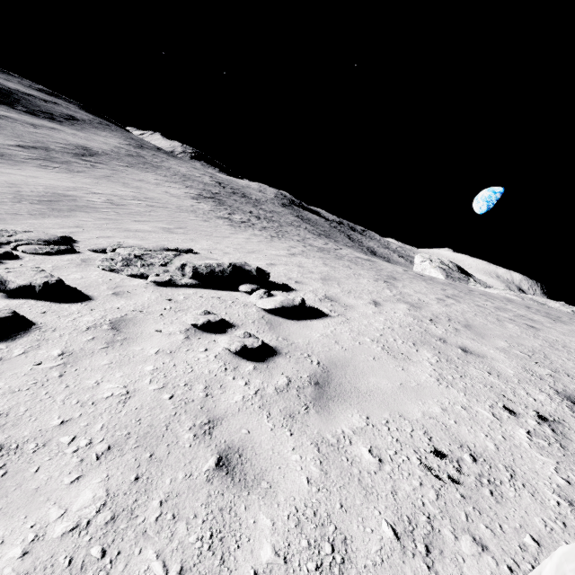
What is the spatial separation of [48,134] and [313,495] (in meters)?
64.6

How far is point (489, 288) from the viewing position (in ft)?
136

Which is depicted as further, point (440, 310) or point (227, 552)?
point (440, 310)

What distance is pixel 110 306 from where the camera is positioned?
4.53m

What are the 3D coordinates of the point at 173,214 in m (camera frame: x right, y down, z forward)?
(-8.45, -5.44, 21.38)

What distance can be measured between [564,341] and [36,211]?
62.4 feet

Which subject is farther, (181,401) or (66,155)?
(66,155)

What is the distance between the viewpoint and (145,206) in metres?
22.1

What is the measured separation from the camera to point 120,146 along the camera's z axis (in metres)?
71.9

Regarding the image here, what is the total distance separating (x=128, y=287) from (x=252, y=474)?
466cm

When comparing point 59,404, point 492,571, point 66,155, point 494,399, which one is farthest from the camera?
point 66,155

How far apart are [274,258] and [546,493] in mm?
9887

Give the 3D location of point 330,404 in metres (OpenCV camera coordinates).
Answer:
(0.42, 1.17, 2.86)

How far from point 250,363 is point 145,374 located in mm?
1114

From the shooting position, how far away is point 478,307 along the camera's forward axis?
8445 millimetres

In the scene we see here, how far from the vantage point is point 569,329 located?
7.91 metres

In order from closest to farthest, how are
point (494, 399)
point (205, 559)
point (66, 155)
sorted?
point (205, 559) < point (494, 399) < point (66, 155)

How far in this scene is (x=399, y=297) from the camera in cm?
777

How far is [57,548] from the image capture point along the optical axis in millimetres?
1484

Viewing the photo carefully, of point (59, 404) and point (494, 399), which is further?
point (494, 399)

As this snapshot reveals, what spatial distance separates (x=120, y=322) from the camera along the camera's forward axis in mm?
4055

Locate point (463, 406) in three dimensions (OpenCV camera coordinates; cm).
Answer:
(191, 129, 313)

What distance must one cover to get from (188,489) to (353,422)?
58.4 inches
